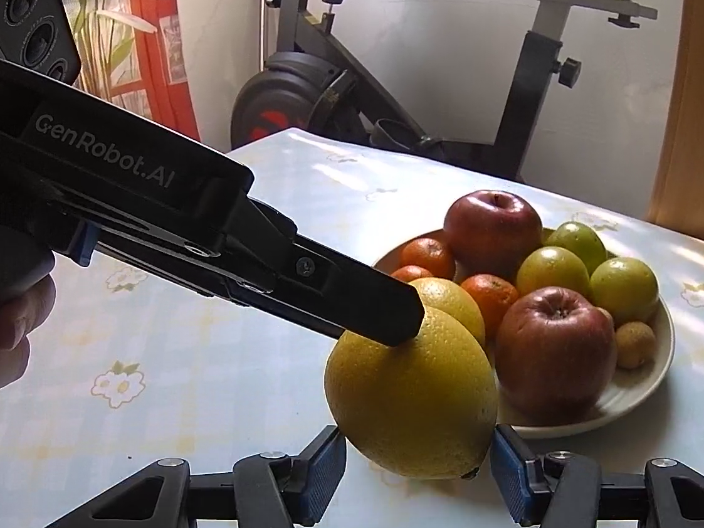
In a selfie-style mirrored version of this photo, is the red apple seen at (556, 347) on the left side? yes
Would the red apple need a longer hook than the lemon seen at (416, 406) to pull it in to the camera? yes
If the camera may only move in a straight line, which of the red apple or the lemon is the shorter trip to bump? the lemon
To narrow the gap between the red apple and the lemon by nudging only the lemon, which side of the lemon do you touch, left or right, in the camera's view? left
